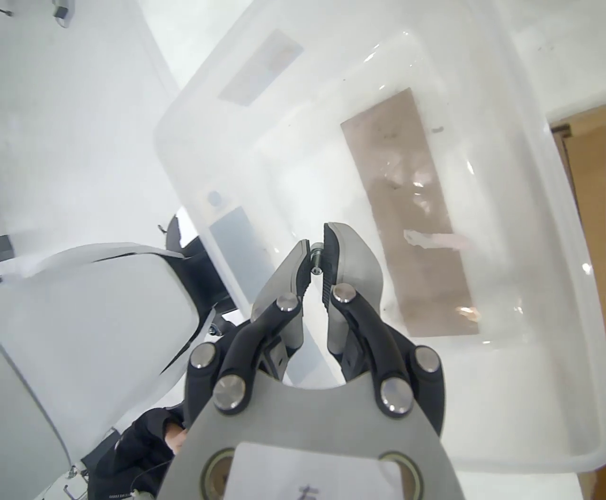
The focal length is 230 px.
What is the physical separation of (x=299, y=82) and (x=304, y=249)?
0.164m

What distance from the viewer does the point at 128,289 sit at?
0.872ft

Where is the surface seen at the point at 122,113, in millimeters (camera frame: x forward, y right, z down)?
(1355, -1238, -818)

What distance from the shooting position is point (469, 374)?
0.211m

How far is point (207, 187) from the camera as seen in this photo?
183mm

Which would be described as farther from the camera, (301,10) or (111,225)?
(111,225)

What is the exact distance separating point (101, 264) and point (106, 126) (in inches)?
73.36

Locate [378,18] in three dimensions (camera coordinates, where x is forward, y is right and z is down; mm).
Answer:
(160, 48, -164)

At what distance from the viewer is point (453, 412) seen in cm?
23.2

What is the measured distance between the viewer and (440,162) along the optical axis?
6.78 inches

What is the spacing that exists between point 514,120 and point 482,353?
0.631ft

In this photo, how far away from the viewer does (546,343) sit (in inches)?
7.04

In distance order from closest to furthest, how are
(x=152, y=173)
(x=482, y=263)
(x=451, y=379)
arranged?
1. (x=482, y=263)
2. (x=451, y=379)
3. (x=152, y=173)

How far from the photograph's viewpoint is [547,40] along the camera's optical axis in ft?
0.417

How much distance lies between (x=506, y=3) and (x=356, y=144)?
0.128m

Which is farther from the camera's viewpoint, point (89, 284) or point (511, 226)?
point (89, 284)

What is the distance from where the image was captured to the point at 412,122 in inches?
6.77
